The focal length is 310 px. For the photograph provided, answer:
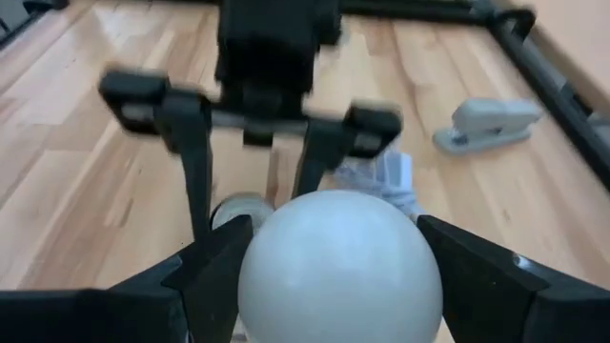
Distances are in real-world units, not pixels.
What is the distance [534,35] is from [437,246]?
61.7 cm

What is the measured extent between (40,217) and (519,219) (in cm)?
41.7

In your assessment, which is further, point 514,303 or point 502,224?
point 502,224

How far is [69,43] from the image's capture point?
1.352 ft

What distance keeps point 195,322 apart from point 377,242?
0.154 feet

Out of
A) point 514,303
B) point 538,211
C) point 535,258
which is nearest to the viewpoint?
point 514,303

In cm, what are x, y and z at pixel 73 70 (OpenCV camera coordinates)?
(-28.6, -12.5, 37.5)

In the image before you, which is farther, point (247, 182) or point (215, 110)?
point (247, 182)

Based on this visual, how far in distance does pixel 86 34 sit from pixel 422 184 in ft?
1.607

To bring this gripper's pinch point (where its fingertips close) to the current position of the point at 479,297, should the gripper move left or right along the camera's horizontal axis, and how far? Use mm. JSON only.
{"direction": "right", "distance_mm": 31}

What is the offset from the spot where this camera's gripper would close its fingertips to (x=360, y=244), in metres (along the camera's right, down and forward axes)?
(0.004, 0.000, -0.030)

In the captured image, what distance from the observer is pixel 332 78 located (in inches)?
15.95

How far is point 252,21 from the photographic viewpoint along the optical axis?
162 millimetres

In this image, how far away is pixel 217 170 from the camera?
0.297 meters

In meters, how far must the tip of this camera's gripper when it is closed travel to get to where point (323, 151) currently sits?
0.090

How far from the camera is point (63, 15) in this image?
454 mm

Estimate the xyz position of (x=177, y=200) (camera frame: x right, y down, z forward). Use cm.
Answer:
(-11.3, 2.6, 27.2)

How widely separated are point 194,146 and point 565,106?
442 mm

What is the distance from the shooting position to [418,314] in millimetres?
75

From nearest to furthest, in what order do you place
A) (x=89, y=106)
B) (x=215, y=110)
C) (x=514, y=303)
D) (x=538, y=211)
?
1. (x=514, y=303)
2. (x=215, y=110)
3. (x=538, y=211)
4. (x=89, y=106)

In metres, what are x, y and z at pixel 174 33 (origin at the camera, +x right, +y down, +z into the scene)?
(-0.191, -0.203, 0.448)

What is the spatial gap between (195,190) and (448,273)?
0.434 ft

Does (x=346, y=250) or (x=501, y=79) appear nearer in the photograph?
(x=346, y=250)

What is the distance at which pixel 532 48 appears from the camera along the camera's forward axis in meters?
0.510

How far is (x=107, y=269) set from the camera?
229 mm

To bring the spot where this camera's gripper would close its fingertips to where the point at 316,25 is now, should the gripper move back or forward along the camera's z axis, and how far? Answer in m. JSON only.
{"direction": "forward", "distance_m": 0.067}

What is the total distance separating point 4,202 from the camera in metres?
0.256
